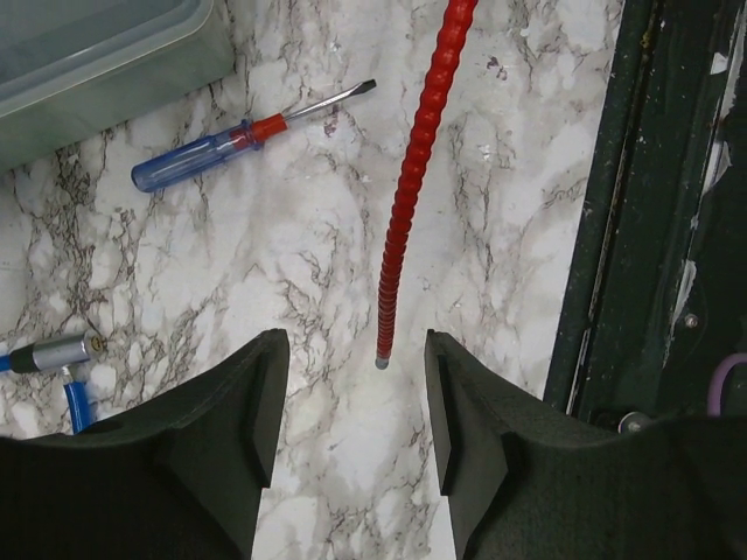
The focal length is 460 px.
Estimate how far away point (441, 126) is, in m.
0.355
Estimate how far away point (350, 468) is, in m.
0.383
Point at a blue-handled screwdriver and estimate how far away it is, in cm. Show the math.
Position in the image: (172, 168)
Endpoints: (135, 182), (375, 83)
Size in the image = sqrt((375 - 135)**2 + (182 - 83)**2) = 260 px
Real size ~ 19.2 cm
Depth = focal length * real size / size in the image = 460 * 19.2 / 260 = 34.0 cm
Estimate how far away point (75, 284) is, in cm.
35.7
